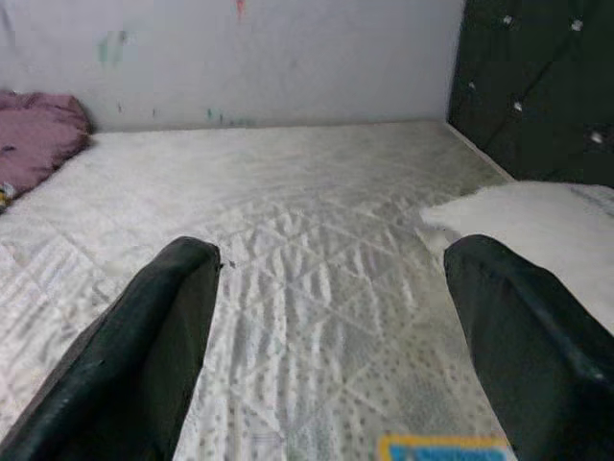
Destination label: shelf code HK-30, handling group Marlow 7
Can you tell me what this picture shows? A gripper's two dark fingers reach over a bed with a pale quilted cover, with a marked white wall behind it, a dark padded headboard and something white and soft on the right, and a purplish bundle on the left.
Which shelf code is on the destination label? The shelf code is HK-30.
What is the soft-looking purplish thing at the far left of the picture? A cushion or bundled fabric
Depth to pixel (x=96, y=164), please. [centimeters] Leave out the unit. 109.1
